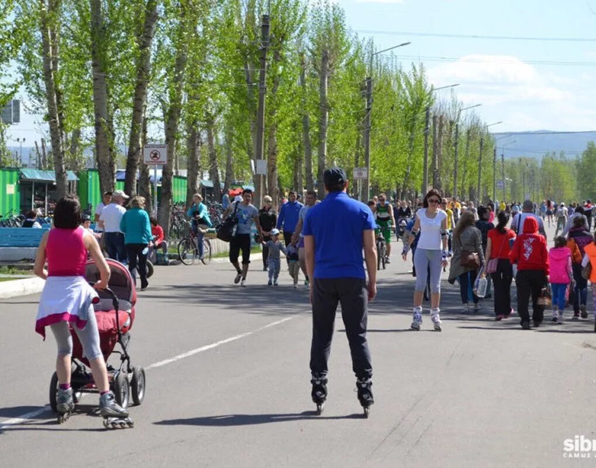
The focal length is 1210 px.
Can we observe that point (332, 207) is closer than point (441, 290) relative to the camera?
Yes

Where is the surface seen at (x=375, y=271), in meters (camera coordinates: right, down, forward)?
(0.58, 0.28, 8.98)

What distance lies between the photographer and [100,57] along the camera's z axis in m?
32.0

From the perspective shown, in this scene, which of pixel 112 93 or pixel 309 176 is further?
pixel 309 176

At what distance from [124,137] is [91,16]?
18.9 ft

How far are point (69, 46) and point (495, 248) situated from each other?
23.2m

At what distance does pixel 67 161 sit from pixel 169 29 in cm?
2490

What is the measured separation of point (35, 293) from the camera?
69.9ft

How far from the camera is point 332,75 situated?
67375 mm

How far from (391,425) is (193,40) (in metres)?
28.4

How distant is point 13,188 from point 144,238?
1106 inches

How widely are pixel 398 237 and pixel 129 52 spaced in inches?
905

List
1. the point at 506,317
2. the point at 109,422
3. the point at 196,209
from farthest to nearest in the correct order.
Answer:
the point at 196,209, the point at 506,317, the point at 109,422

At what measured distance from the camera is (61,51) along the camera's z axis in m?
39.8

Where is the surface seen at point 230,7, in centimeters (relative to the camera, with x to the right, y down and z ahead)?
(-306, -1021, 5434)

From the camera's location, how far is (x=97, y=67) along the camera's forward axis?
32000 millimetres

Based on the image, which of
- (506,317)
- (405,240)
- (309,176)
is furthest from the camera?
(309,176)

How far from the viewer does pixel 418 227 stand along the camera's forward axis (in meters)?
15.8

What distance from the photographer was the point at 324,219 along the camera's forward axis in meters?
8.94

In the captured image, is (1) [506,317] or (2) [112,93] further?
(2) [112,93]

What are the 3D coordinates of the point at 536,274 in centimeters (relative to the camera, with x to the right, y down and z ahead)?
(332, 57, 1681)

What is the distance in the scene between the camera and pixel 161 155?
2920 cm

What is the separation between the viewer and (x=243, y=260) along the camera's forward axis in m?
23.3
